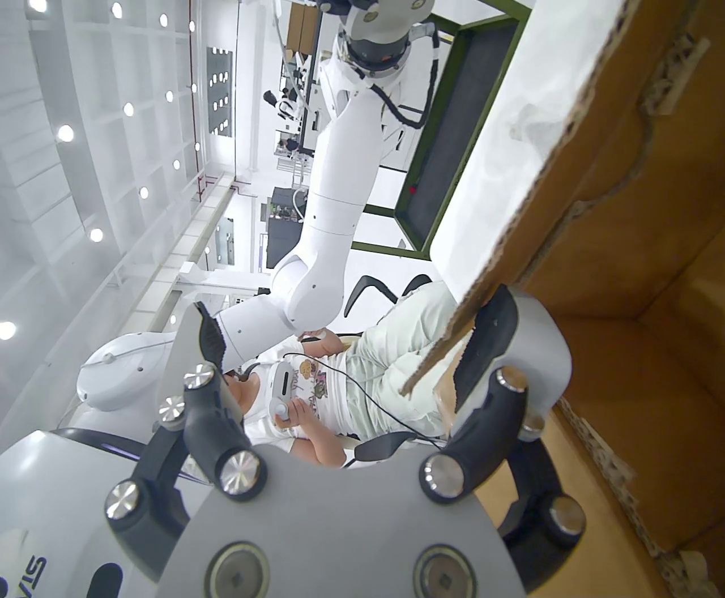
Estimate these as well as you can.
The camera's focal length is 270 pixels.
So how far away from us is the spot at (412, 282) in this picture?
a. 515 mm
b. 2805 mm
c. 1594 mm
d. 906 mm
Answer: d
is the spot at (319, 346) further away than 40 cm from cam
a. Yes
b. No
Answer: a
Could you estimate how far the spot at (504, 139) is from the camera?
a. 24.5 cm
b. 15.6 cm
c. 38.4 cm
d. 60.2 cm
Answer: c
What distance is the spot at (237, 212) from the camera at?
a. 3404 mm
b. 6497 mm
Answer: b
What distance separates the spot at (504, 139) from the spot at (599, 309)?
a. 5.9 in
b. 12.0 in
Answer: b
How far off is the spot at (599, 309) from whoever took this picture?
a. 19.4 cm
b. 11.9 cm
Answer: a
